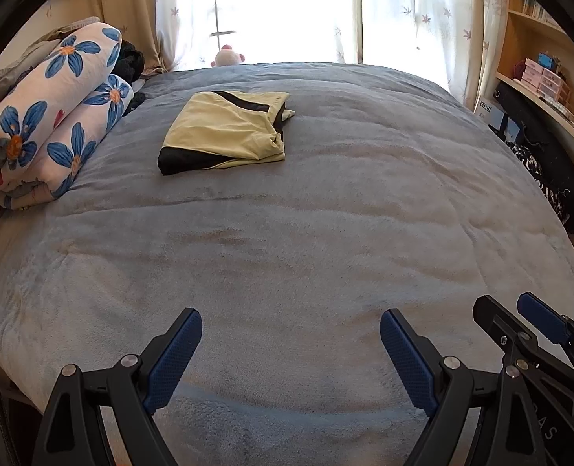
At which pixel can you see a small plush toy, and how far away, in millimeters?
<229, 57>, 1060 millimetres

